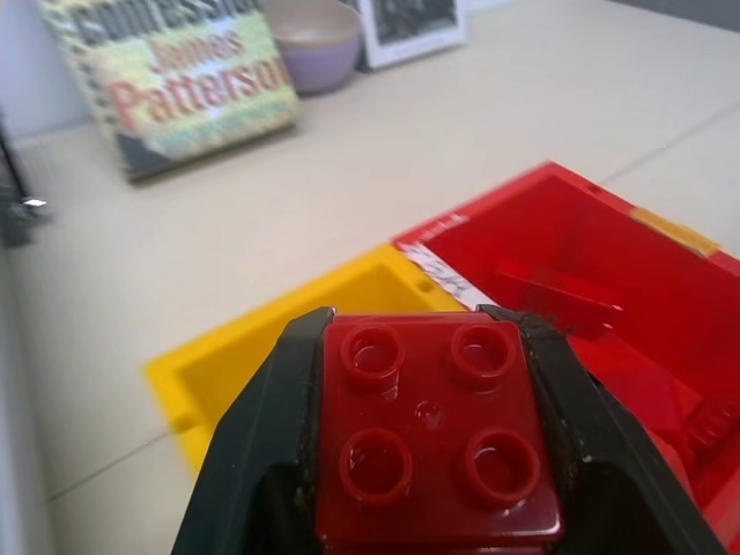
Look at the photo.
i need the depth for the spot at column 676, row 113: Approximately 0.452 meters.
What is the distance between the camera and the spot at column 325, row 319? Approximately 0.085 meters.
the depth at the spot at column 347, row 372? Approximately 0.069 meters.
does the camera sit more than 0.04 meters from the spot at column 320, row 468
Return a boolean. True
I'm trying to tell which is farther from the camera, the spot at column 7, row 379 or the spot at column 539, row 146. The spot at column 539, row 146.
